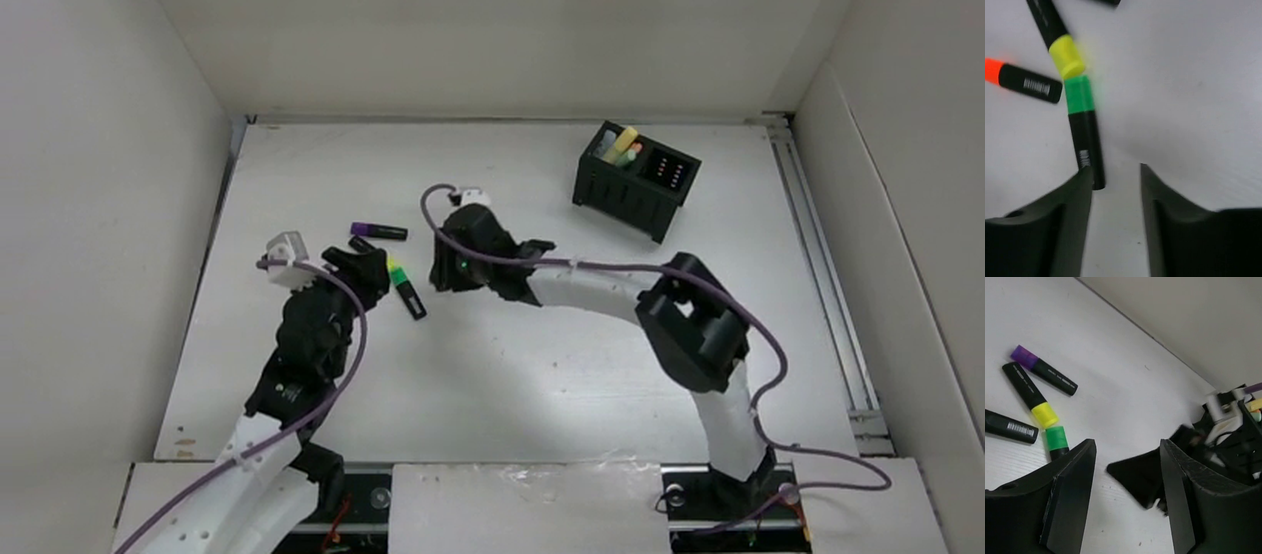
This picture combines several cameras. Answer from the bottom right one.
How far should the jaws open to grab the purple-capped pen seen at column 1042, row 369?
0.024 m.
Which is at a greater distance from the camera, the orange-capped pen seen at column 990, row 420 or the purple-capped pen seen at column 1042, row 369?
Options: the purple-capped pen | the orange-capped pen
the purple-capped pen
